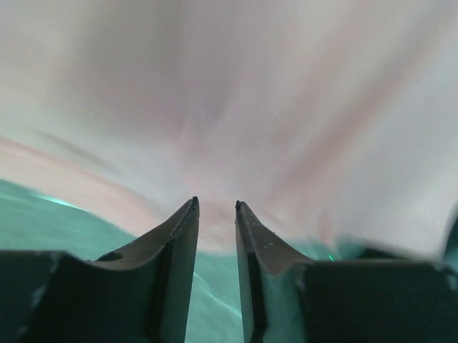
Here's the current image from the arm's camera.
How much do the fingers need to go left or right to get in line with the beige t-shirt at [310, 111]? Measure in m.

right by 0.064m

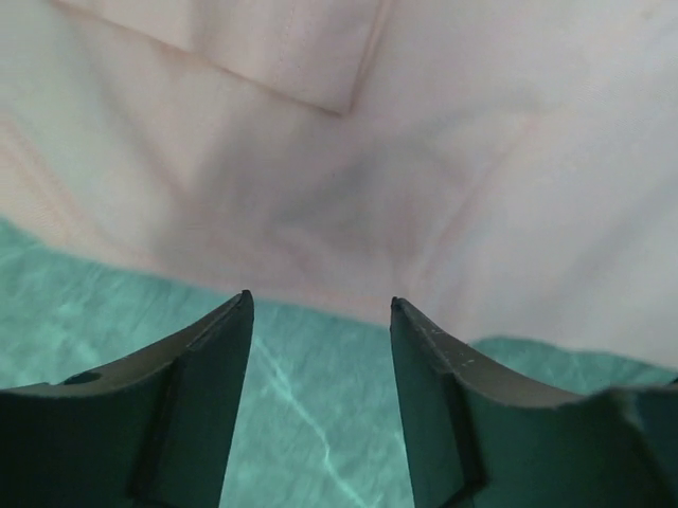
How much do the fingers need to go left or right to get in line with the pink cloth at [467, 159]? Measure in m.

right by 0.058m

